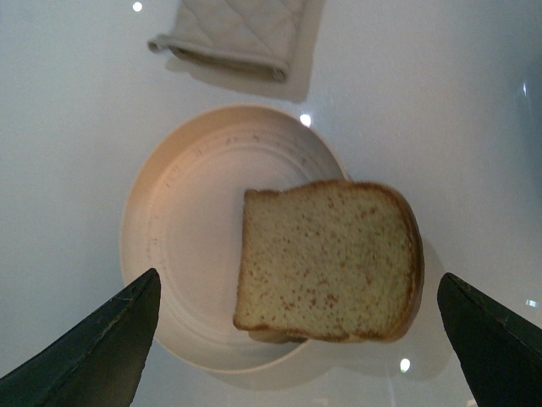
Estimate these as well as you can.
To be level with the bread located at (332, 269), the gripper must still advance 0.099 m.
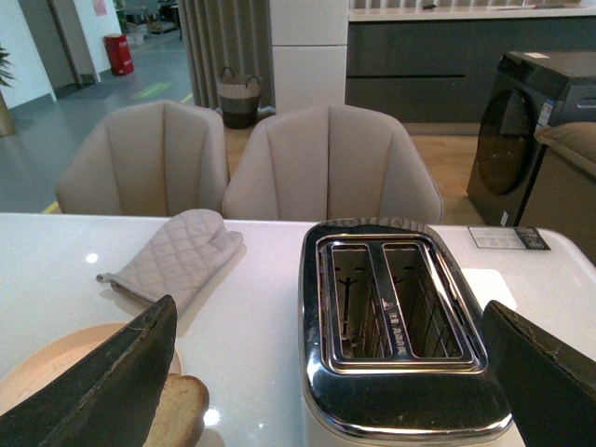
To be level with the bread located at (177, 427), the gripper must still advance 0.135 m.
